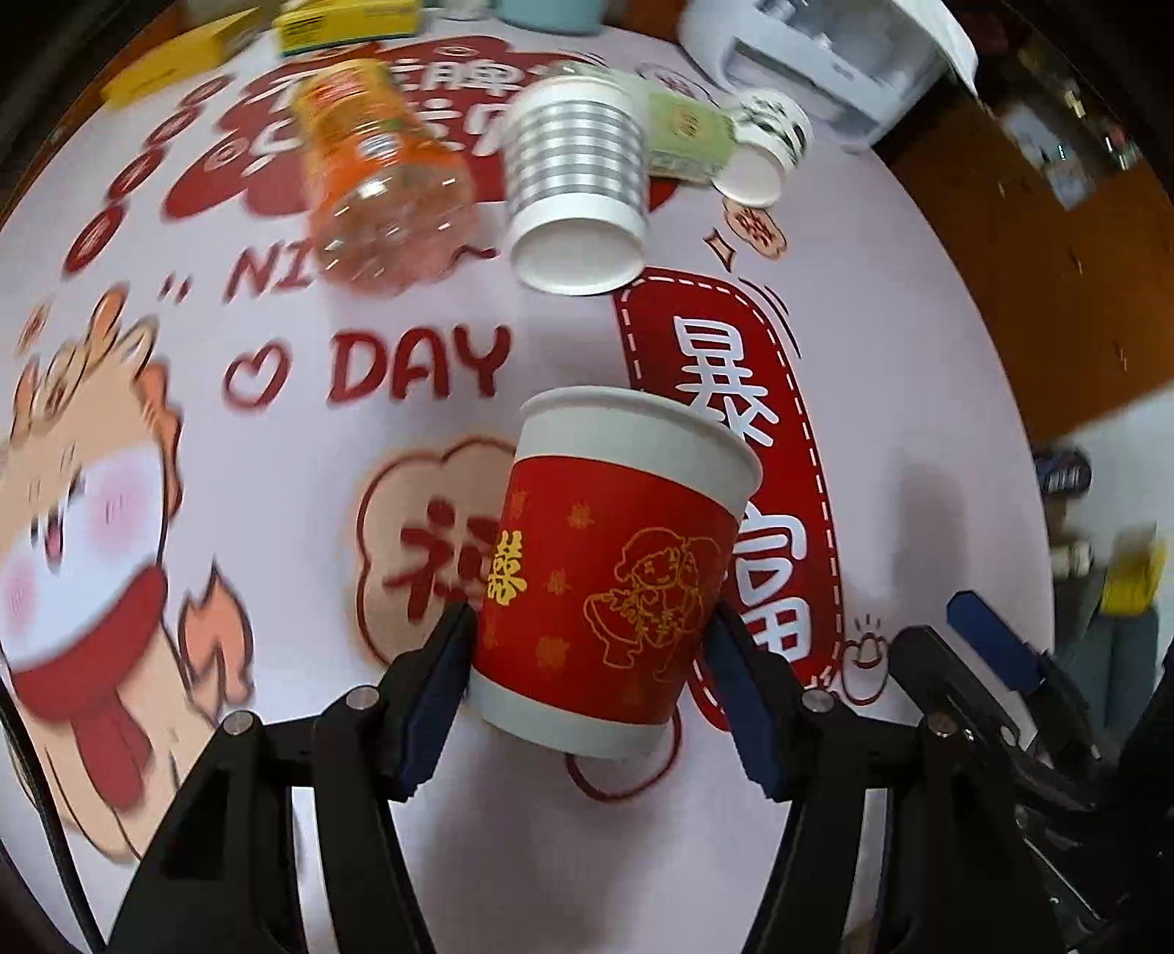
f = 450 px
To place the red paper cup at <629, 492> at the orange bottle at <393, 197>, the robot would have to move it horizontally to the left in the image.
The vertical direction in the picture that takes the orange bottle at <393, 197> to the red paper cup at <629, 492> is down.
